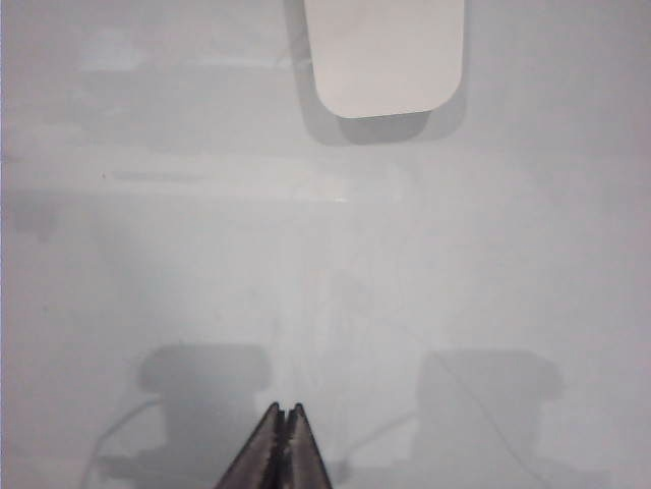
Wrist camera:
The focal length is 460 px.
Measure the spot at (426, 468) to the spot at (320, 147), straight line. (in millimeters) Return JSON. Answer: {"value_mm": 205}
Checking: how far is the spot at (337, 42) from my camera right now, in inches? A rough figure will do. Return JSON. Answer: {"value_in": 7}
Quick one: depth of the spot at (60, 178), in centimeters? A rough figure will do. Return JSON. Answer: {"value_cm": 23}
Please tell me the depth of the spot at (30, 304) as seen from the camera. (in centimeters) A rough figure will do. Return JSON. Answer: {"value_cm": 25}
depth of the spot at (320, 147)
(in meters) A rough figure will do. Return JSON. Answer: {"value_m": 0.22}
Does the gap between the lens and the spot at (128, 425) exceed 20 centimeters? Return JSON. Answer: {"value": true}
